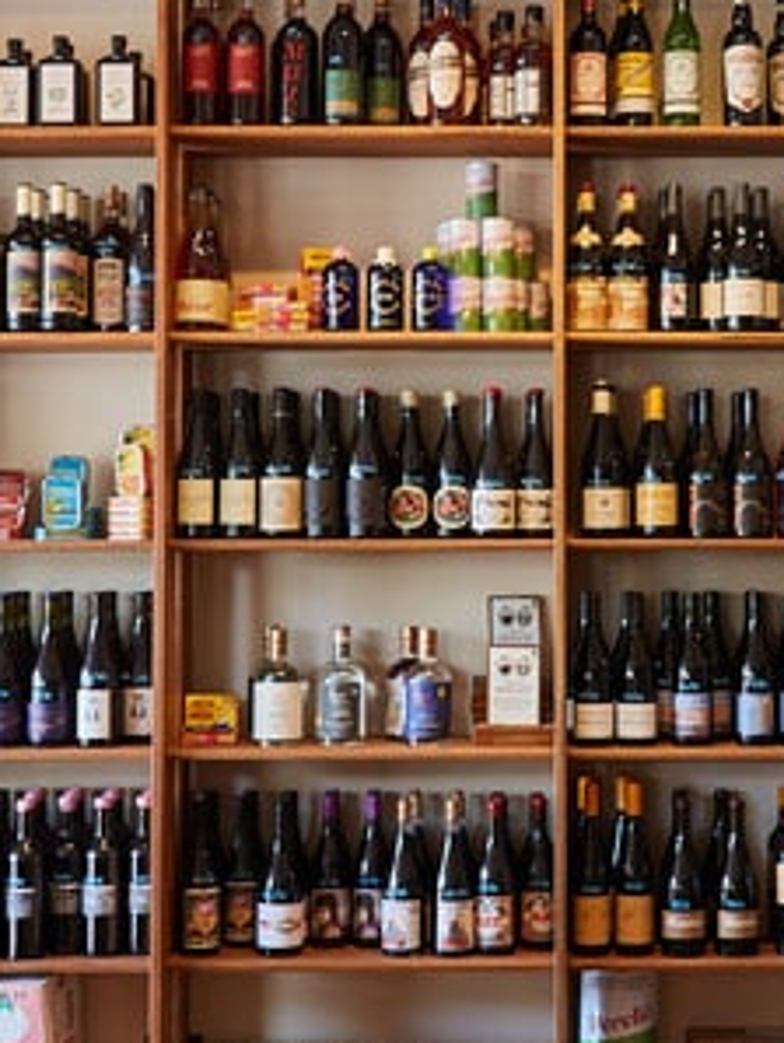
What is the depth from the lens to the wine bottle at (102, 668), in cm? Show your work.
Opposite edges: (102, 590), (98, 746)
True size across the line of sight ≈ 31.3 cm
Size in the image = √((102 − 98)² + (746 − 590)²) = 156 px
Focal length ≈ 1800 px
Depth = focal length × true size / size in the image = 1800 × 31.3 / 156 = 361.2 cm
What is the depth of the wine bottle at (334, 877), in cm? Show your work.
Opposite edges: (331, 789), (331, 947)
True size across the line of sight ≈ 32.2 cm
Size in the image = 947 − 789 = 158 px
Depth = focal length × true size / size in the image = 1800 × 32.2 / 158 = 366.8 cm
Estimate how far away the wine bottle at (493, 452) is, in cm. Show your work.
Opposite edges: (494, 386), (493, 536)
True size across the line of sight ≈ 30.1 cm
Size in the image = √((494 − 493)² + (536 − 386)²) = 150 px
Depth = focal length × true size / size in the image = 1800 × 30.1 / 150 = 361.2 cm
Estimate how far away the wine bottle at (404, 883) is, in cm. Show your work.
Opposite edges: (408, 790), (401, 956)
True size across the line of sight ≈ 32.9 cm
Size in the image = √((408 − 401)² + (956 − 790)²) = 166 px
Depth = focal length × true size / size in the image = 1800 × 32.9 / 166 = 356.7 cm
